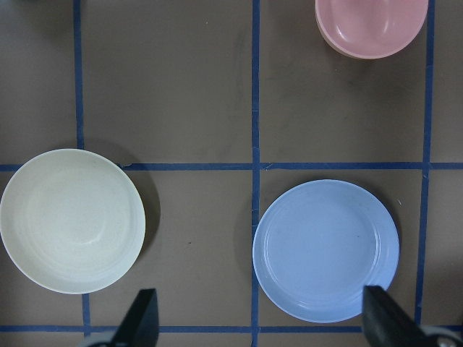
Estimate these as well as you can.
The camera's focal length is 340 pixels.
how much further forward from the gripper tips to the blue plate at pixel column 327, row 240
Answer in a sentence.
Moving straight along its axis, the tool tip reaches the level of the blue plate at pixel column 327, row 240 after 31.6 centimetres.
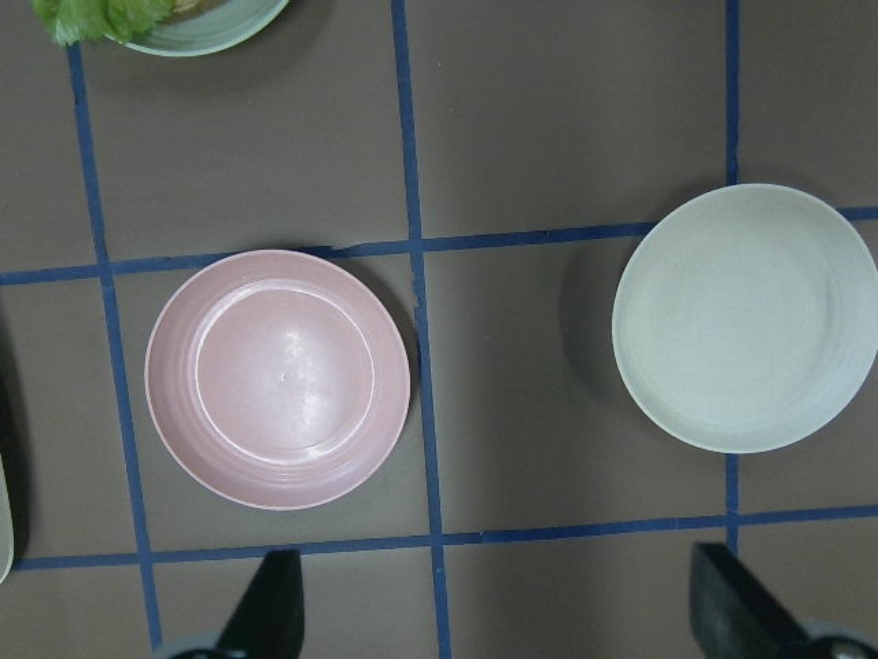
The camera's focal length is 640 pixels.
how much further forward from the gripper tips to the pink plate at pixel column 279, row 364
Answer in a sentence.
Moving straight along its axis, the tool tip reaches the level of the pink plate at pixel column 279, row 364 after 34.2 centimetres.
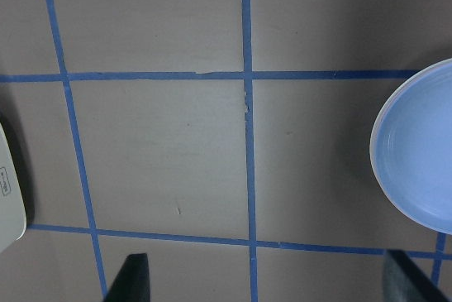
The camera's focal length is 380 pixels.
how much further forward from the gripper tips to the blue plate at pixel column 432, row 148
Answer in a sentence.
Moving straight along its axis, the tool tip reaches the level of the blue plate at pixel column 432, row 148 after 28.2 centimetres.
